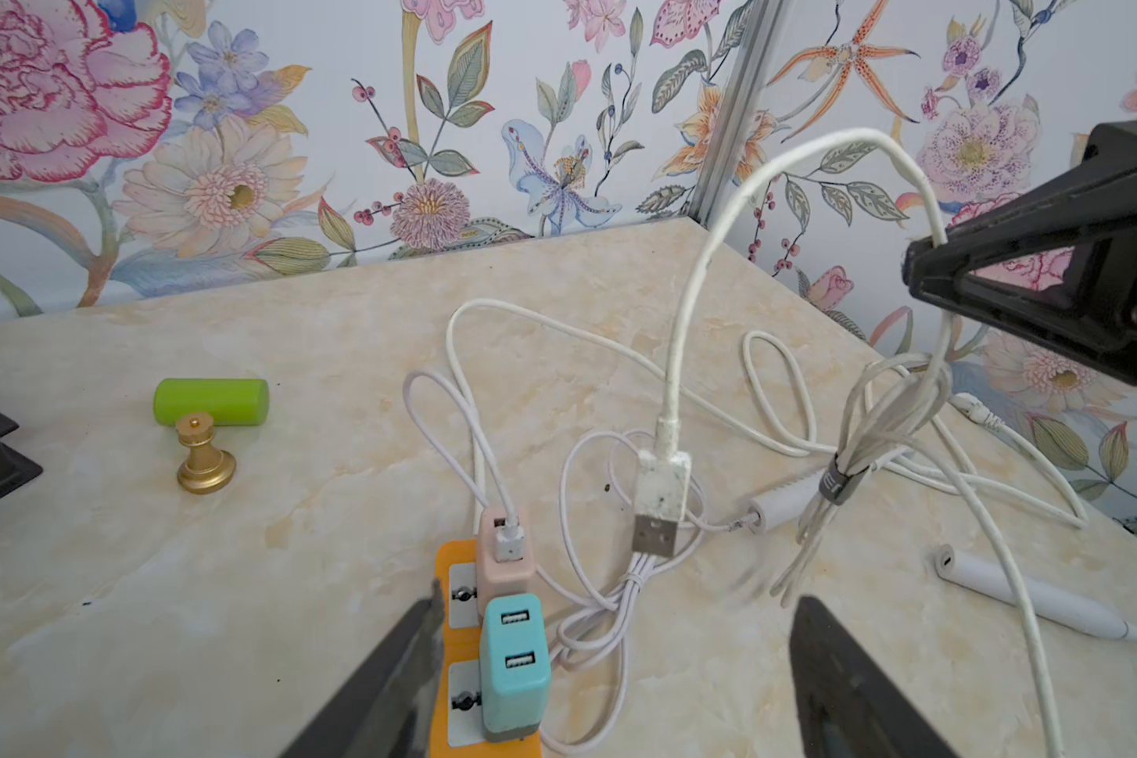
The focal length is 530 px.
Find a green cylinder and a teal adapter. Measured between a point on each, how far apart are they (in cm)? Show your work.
Green cylinder: pixel (233, 400), depth ≈ 34.9 cm
Teal adapter: pixel (514, 644), depth ≈ 22.6 cm
Offset across the image ≈ 22.8 cm
Depth offset = 34.9 - 22.6 = 12.3 cm
Total distance = √(offset across the image² + depth offset²) = √(22.8² + 12.3²) = 25.9 cm
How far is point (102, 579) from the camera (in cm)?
27.6
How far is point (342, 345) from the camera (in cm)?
44.8
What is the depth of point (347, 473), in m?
0.36
